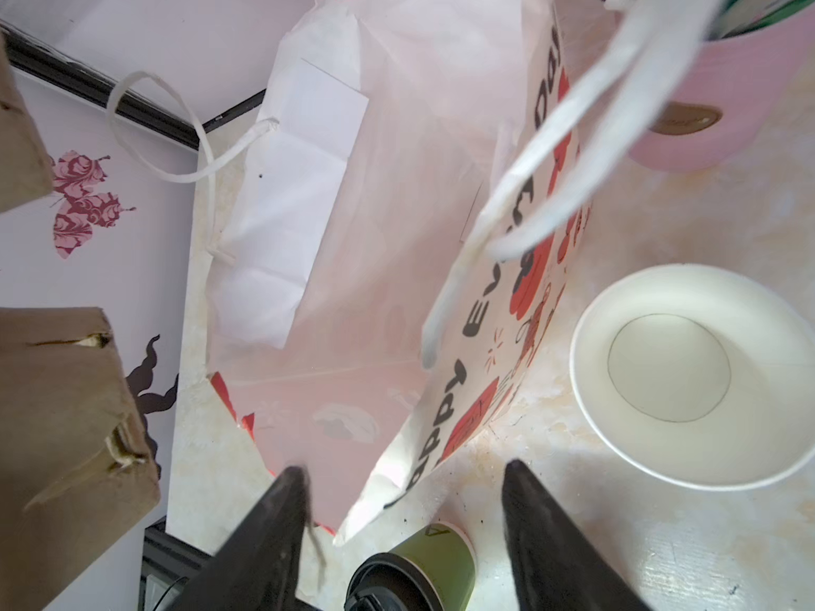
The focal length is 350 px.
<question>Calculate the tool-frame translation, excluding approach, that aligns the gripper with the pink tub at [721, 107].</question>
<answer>19.9 centimetres right and 7.8 centimetres up should do it.</answer>
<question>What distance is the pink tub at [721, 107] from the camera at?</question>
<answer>That's 21.7 centimetres.</answer>
